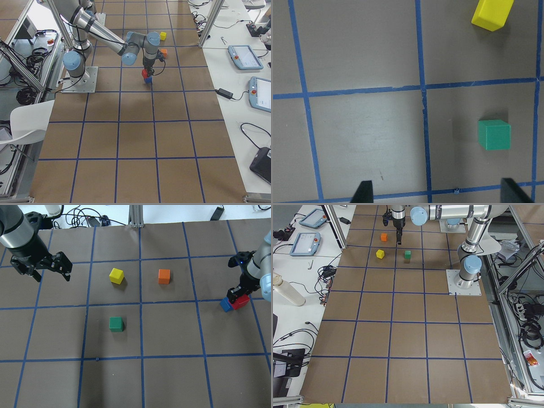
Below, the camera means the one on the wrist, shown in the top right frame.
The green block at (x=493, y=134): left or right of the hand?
Right.

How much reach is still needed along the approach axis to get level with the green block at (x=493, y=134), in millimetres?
244 millimetres.

